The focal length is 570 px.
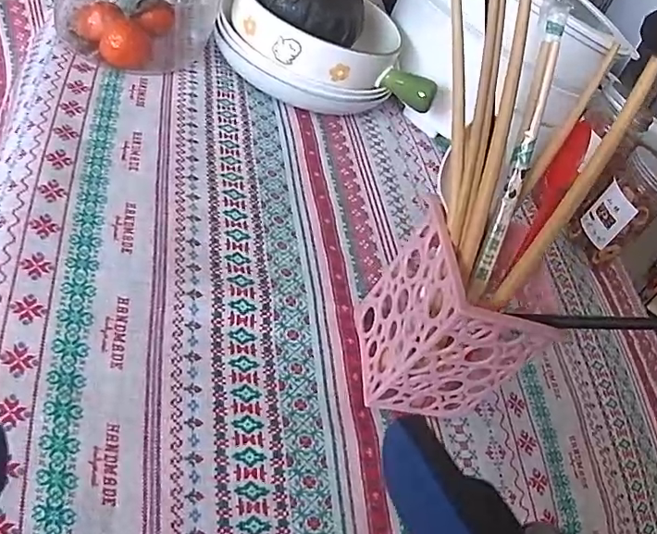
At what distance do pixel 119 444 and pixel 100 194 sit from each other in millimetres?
157

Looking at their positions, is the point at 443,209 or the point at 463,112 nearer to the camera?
the point at 463,112

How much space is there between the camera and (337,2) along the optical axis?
1.374 feet

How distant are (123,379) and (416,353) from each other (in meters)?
0.143

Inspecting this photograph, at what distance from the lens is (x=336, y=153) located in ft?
1.476

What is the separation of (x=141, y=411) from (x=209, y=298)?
0.257 ft

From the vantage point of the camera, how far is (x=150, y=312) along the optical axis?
0.286 meters

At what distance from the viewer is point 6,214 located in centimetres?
28.2

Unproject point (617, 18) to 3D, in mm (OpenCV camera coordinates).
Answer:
(399, -314, 631)

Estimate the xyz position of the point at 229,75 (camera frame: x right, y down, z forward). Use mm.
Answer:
(-79, -164, 462)

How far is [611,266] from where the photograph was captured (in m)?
0.547

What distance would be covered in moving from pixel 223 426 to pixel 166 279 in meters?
0.088

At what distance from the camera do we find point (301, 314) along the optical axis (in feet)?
1.088

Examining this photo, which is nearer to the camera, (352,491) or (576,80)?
(352,491)

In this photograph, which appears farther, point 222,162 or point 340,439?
point 222,162

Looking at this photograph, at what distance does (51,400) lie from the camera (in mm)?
233

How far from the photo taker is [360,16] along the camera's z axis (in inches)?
17.45

